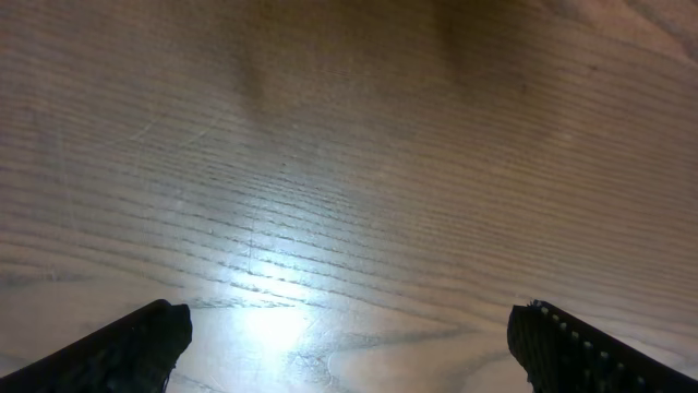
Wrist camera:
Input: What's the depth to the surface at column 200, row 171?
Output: 0.17 meters.
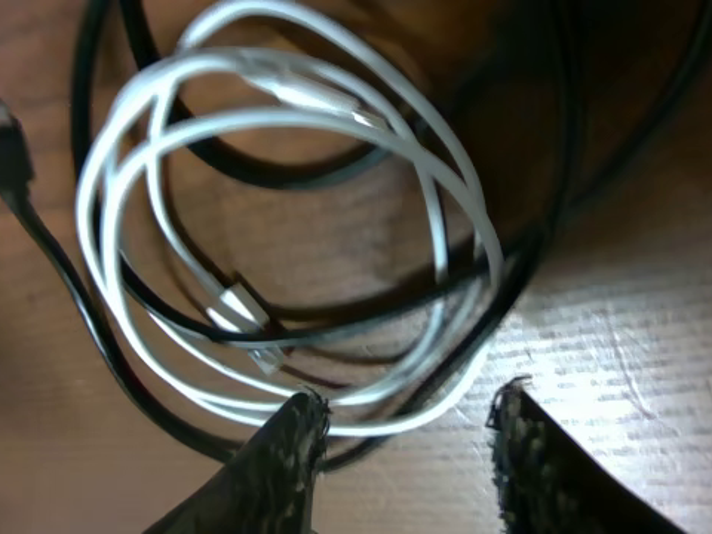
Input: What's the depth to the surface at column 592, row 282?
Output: 0.10 meters.
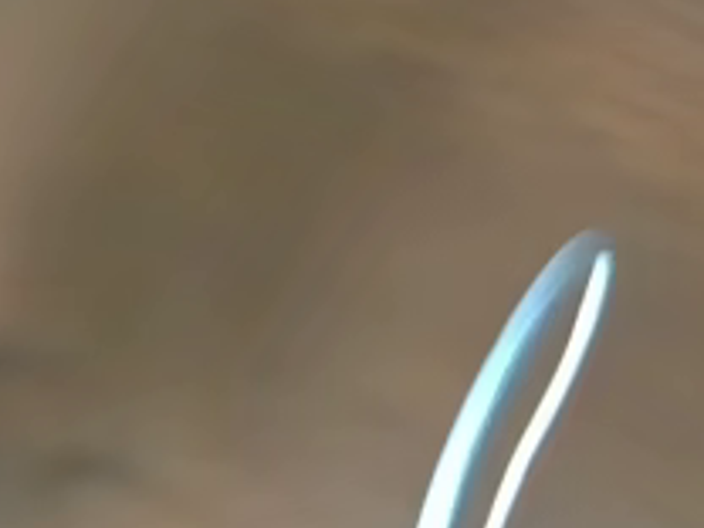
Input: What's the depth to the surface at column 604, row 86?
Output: 0.40 meters.
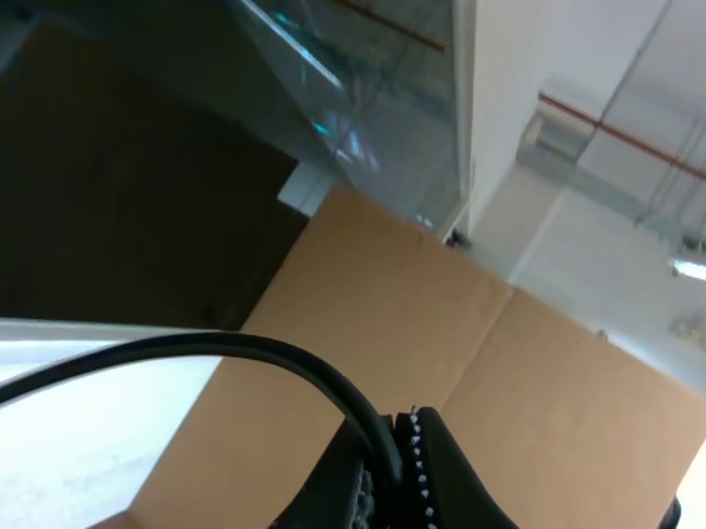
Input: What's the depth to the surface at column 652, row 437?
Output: 0.78 meters.
